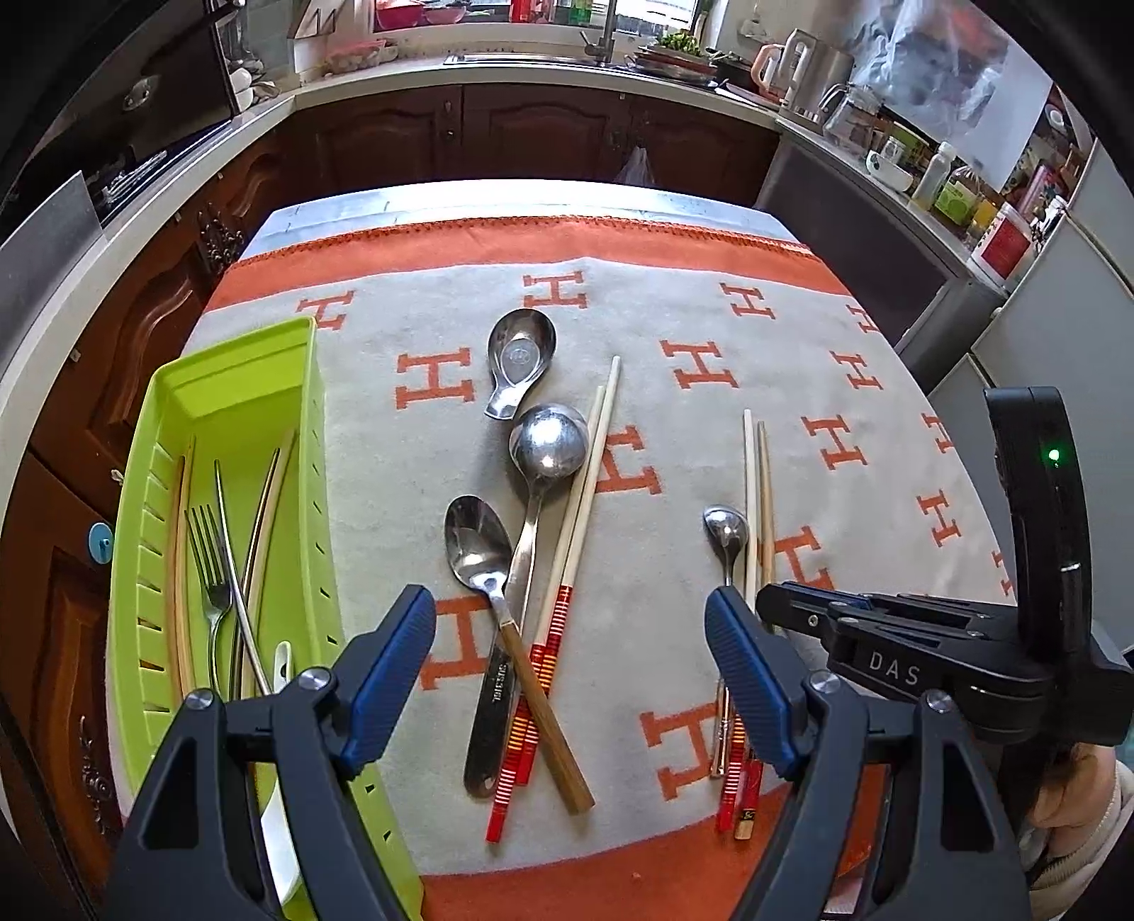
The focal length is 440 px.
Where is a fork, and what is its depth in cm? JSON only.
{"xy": [203, 526], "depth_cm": 17.4}
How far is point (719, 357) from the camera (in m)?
0.29
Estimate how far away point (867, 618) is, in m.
0.12
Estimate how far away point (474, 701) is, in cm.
16.3
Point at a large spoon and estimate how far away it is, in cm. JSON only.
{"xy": [478, 555], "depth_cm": 18.9}
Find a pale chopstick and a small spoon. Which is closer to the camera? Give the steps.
Pale chopstick: pixel (502, 794), depth ≈ 14.0 cm
Small spoon: pixel (521, 340), depth ≈ 25.9 cm
Comparison: 14.0 < 25.9
Answer: pale chopstick
